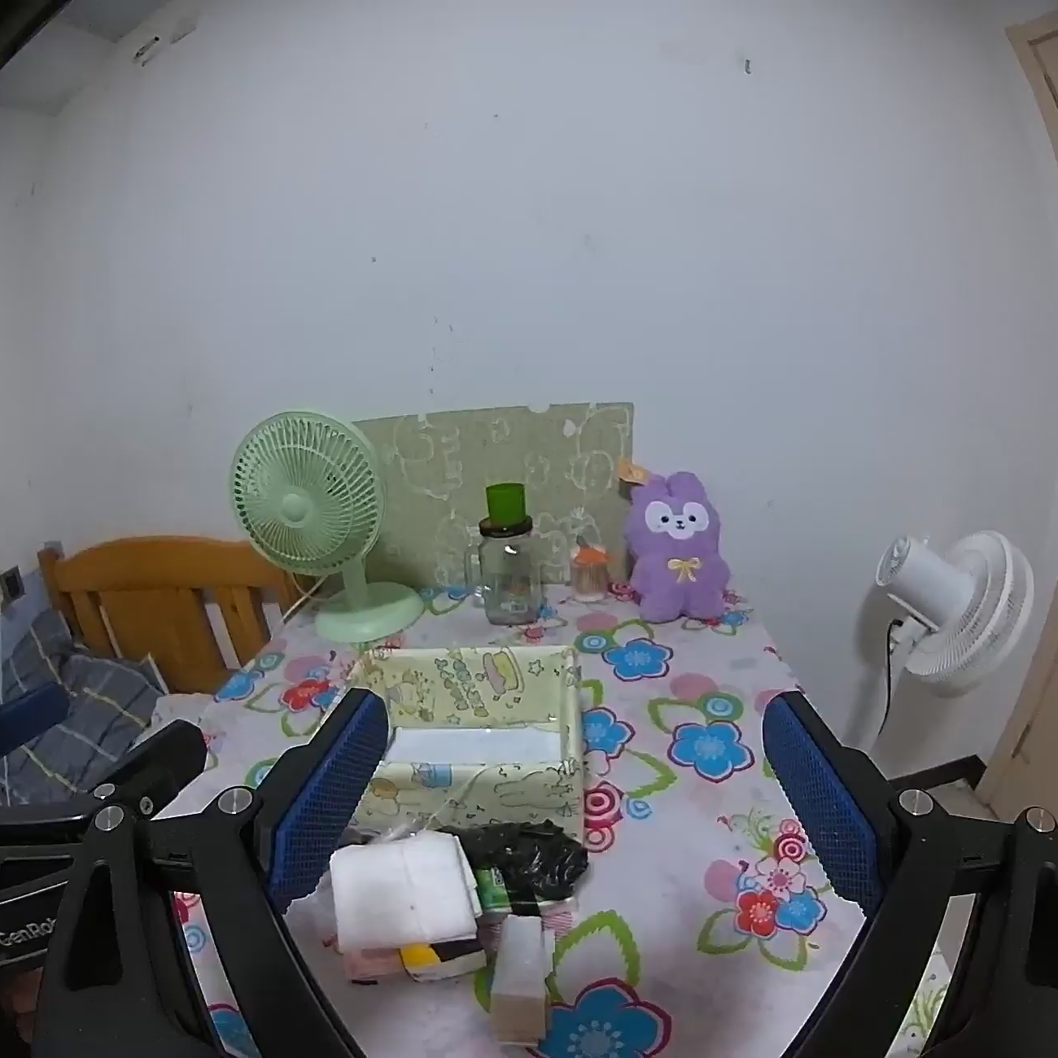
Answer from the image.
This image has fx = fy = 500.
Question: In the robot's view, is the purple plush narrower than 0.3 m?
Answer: Yep

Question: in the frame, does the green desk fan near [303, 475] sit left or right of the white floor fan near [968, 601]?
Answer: left

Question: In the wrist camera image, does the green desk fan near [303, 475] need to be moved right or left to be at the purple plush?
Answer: right

